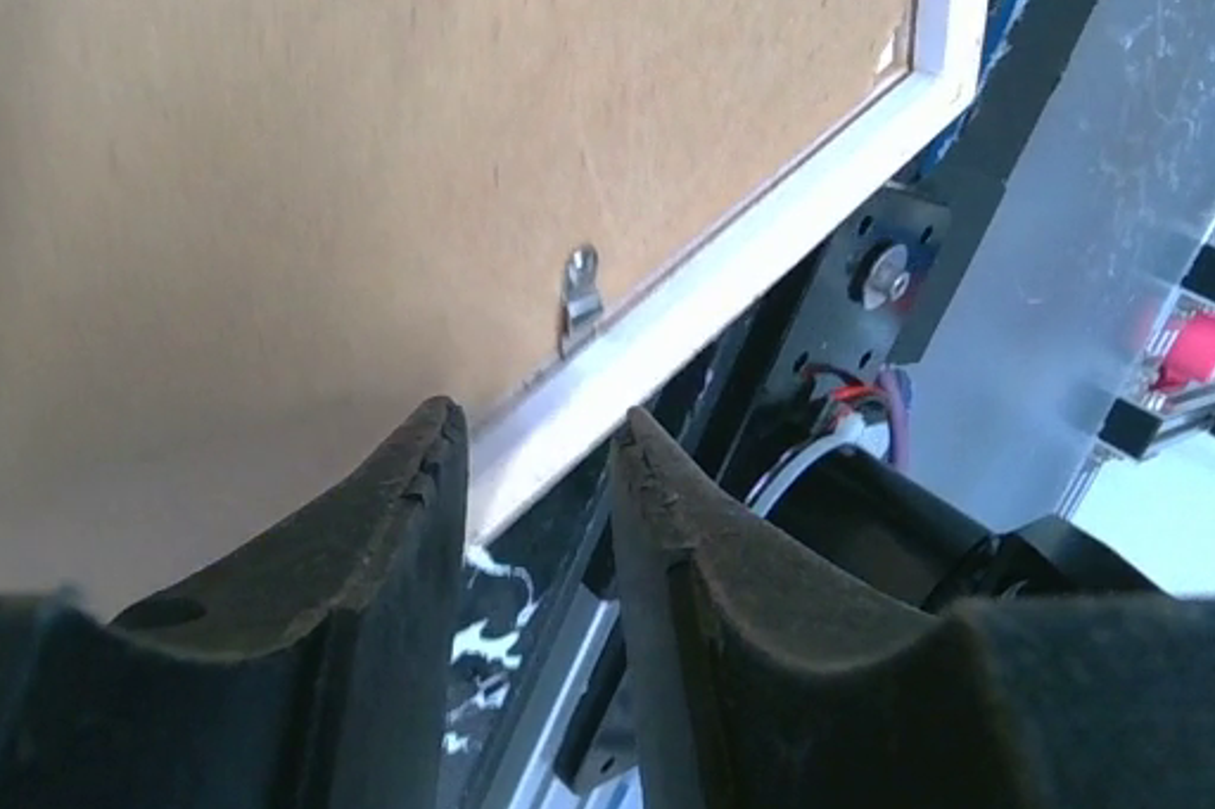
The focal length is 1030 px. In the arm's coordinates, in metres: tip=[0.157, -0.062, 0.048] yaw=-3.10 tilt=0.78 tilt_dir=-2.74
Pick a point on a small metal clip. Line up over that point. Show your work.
Small metal clip: at (580, 269)
Spot straight below the gripper: (403, 325)
Gap right in the picture: about 0.041 m
Gap up in the picture: about -0.008 m (measured parallel to the ground, though from here the point appears above the landing spot)
Picture right, in the arm's axes = (cos(yaw), sin(yaw)) = (cos(-3.10), sin(-3.10)) = (-0.999, -0.042)
Picture up, in the arm's axes = (-sin(yaw), cos(yaw)) = (0.042, -0.999)
Move = gap right * picture right + gap up * picture up = 0.041 * (-0.999, -0.042) + (-0.008) * (0.042, -0.999) = (-0.041, 0.006) m
Goal = tip + move = (0.157, -0.062) + (-0.041, 0.006) = (0.116, -0.056) m
Length of the move = sqrt((-0.041)^2 + 0.006^2) = 0.041 m
Lined up to begin with (within 0.02 m)? 0.041 >= 0.02, so no
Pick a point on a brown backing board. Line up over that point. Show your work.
Brown backing board: at (138, 53)
Spot straight below the gripper: (403, 325)
Gap right in the picture: about -0.033 m
Gap up in the picture: about 0.056 m
Picture right, in the arm's axes = (cos(yaw), sin(yaw)) = (cos(-3.10), sin(-3.10)) = (-0.999, -0.042)
Picture up, in the arm's axes = (-sin(yaw), cos(yaw)) = (0.042, -0.999)
Move = gap right * picture right + gap up * picture up = -0.033 * (-0.999, -0.042) + 0.056 * (0.042, -0.999) = (0.035, -0.055) m
Goal = tip + move = (0.157, -0.062) + (0.035, -0.055) = (0.192, -0.117) m
Length of the move = sqrt(0.035^2 + (-0.055)^2) = 0.065 m
Lined up to begin with (within 0.02 m)? 0.065 >= 0.02, so no
